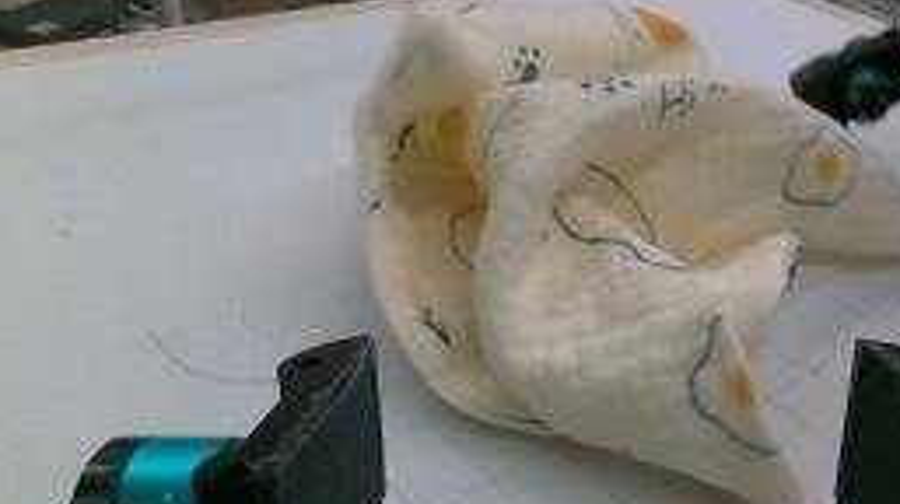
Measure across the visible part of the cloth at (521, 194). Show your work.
True size: about 12.8 cm
Endpoints: (357, 117), (775, 314)
Size in pixels = sqrt((775 - 357)^2 + (314 - 117)^2) = 462 px
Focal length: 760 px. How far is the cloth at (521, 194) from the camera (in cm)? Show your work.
Distance = focal length * true size / size in pixels = 760 * 12.8 / 462 = 21.1 cm
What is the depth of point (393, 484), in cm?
17.4
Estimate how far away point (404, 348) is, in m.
0.194
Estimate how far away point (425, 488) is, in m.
0.174
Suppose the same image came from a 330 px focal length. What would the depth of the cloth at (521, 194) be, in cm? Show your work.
Distance = focal length * true size / size in pixels = 330 * 12.8 / 462 = 9.1 cm
